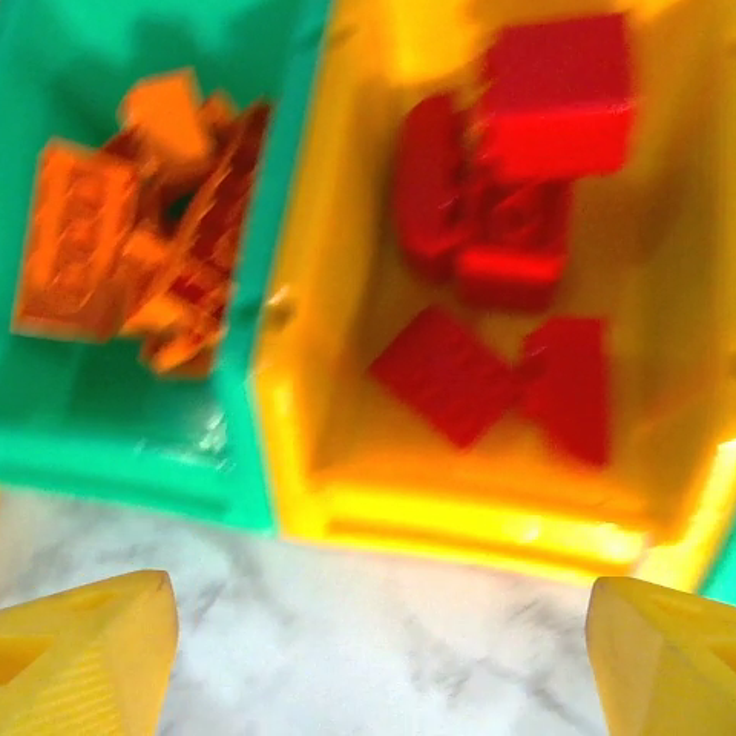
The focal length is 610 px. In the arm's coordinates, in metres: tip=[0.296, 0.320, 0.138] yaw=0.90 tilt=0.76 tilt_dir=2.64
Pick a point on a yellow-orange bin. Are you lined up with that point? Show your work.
Yellow-orange bin: at (471, 515)
Spot straight below the gripper: (438, 586)
Offset right in the picture ≈ 0.012 m
Offset up in the picture ≈ 0.020 m
Picture right, in the arm's axes = (cos(yaw), sin(yaw)) = (cos(0.90), sin(0.90)) = (0.622, 0.783)
Picture up, in the arm's axes = (-sin(yaw), cos(yaw)) = (-0.783, 0.622)
Move = offset right · picture right + offset up · picture up = 0.012 · (0.622, 0.783) + 0.020 · (-0.783, 0.622) = (-0.008, 0.022) m
Target = tip + move = (0.296, 0.320) + (-0.008, 0.022) = (0.288, 0.342) m
Length of the move = √((-0.008)² + 0.022²) = 0.023 m
Lined up (within 0.02 m)? 0.023 ≥ 0.02, so no
